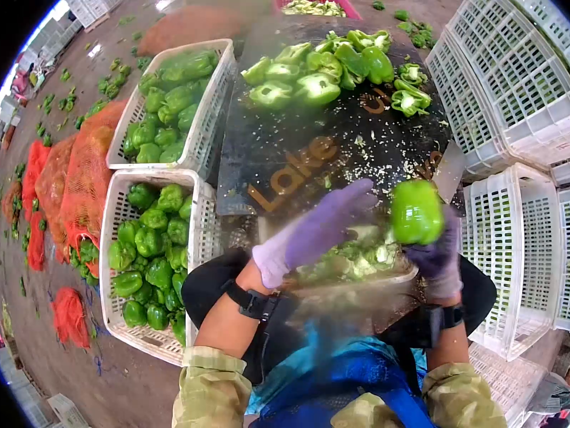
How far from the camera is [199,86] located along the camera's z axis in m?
0.569

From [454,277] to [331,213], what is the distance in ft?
0.720

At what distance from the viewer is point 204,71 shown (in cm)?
53.5

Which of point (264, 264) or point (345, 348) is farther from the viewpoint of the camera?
point (345, 348)

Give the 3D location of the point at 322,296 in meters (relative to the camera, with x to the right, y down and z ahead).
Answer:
(0.122, 0.276, 0.690)

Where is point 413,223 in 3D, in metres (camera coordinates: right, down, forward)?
(0.161, 0.010, 0.242)

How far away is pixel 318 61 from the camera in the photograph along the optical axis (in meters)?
0.437

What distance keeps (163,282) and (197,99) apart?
566mm

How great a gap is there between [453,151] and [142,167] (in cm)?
84.9

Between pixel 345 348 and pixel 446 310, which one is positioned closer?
pixel 446 310

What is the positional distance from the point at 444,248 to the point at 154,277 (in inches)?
29.17

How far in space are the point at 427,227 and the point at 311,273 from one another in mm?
371

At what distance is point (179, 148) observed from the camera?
55.6 centimetres

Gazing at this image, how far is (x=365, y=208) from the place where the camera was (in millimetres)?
312

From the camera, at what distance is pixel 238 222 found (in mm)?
747

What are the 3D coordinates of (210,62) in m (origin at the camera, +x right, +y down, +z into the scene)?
(-0.240, -0.473, 0.535)

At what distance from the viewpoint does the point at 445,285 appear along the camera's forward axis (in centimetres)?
24.9

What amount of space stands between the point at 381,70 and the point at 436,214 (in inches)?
17.05

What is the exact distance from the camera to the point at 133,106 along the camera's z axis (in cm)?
58.5

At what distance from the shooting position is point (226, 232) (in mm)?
743
